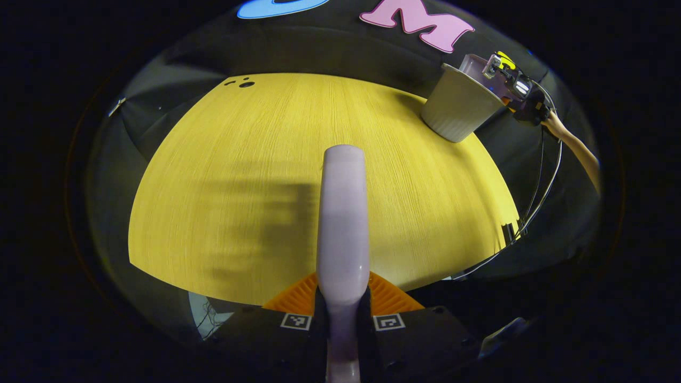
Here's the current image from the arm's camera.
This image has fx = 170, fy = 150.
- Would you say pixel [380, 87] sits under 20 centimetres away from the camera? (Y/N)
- N.
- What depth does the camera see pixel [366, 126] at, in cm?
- Approx. 37.6 centimetres.
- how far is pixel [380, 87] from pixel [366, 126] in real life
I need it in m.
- Approx. 0.333 metres.
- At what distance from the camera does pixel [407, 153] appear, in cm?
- Approx. 35.7 centimetres.
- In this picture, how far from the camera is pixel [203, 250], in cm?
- Approx. 17.5 centimetres.
